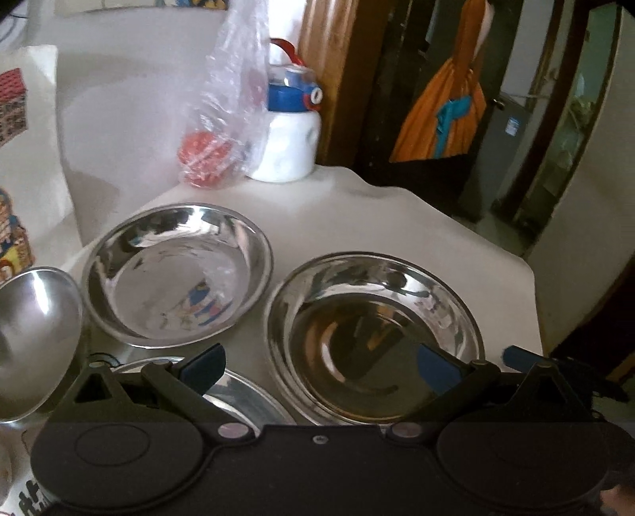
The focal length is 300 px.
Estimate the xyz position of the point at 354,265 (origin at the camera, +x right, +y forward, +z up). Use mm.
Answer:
(29, 247, 7)

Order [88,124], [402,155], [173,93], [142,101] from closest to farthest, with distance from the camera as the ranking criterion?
1. [88,124]
2. [142,101]
3. [173,93]
4. [402,155]

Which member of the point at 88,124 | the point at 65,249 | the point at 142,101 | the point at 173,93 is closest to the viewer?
the point at 88,124

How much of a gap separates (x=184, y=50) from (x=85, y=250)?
25.7 centimetres

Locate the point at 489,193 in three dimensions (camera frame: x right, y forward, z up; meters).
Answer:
(1.094, 1.646, 0.521)

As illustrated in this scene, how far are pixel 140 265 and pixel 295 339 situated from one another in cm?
14.8

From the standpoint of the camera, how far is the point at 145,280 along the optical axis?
0.22 metres

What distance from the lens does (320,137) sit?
1.460ft

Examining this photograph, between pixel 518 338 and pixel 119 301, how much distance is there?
374 mm

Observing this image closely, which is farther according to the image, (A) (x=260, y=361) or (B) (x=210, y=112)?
(B) (x=210, y=112)

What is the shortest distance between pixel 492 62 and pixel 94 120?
1.21 m

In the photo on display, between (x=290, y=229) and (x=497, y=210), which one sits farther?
(x=497, y=210)

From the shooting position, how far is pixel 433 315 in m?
0.24

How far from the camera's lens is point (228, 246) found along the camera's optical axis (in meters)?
0.26

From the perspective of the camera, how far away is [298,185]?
38.9 cm

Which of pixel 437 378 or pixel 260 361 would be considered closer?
pixel 437 378

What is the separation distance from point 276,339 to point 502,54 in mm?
1321

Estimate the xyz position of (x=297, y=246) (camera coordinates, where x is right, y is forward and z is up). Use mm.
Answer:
(-23, 300, 28)

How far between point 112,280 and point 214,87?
0.711 feet

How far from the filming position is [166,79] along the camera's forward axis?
256mm

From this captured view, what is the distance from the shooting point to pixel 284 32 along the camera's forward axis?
34.4 cm

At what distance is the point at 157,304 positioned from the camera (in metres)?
0.21

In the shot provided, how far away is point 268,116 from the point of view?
317 mm
